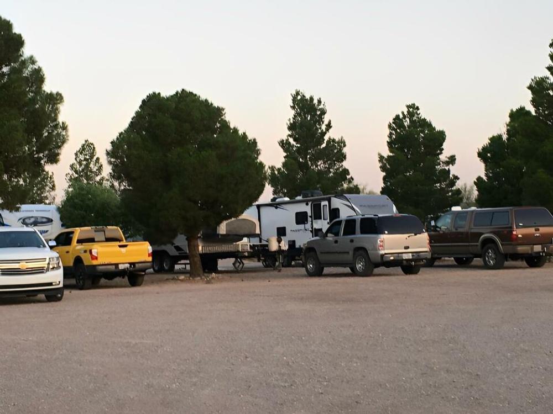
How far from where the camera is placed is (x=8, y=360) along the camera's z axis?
10445mm

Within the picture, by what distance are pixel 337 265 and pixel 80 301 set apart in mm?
10184

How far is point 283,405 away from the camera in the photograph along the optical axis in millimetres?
7531

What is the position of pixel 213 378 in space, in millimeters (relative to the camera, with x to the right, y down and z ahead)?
(-635, 1729, 8844)

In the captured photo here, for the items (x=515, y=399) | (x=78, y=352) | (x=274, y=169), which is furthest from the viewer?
(x=274, y=169)

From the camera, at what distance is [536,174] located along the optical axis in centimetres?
4212

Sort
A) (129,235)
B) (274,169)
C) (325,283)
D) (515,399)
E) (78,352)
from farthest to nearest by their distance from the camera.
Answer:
(274,169)
(129,235)
(325,283)
(78,352)
(515,399)

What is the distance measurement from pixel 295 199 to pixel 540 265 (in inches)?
403

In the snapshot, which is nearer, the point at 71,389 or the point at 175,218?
the point at 71,389

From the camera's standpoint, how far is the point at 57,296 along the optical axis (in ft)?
64.5

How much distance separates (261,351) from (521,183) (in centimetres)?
3592

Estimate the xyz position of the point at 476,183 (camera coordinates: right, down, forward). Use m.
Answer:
(13.06, -1.53, 57.41)

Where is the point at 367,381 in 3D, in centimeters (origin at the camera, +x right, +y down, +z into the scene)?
(89, 170, 858)

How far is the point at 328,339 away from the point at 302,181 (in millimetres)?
56543

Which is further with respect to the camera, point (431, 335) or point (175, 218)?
point (175, 218)

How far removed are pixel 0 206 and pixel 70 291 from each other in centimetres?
548

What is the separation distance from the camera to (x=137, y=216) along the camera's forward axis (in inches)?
1142

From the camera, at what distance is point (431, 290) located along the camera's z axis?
2012 centimetres

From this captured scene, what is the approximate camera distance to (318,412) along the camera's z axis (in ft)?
23.8

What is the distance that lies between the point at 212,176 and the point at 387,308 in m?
12.2

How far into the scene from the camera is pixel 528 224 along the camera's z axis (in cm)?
2822

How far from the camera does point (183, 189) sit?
27031mm

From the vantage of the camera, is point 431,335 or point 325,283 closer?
point 431,335
